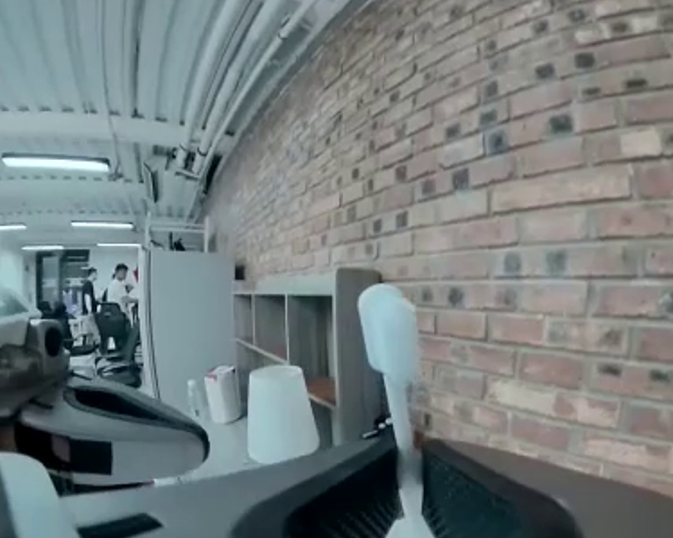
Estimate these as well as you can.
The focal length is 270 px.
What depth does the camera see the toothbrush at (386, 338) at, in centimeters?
approximately 8.2 cm
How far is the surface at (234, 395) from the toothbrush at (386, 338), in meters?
approximately 1.224 m
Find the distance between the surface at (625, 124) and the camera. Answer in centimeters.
approximately 24.6 cm
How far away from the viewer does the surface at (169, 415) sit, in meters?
approximately 0.153 m
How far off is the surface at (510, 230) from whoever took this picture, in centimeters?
approximately 40.7 cm
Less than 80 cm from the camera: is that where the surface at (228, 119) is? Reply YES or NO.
NO
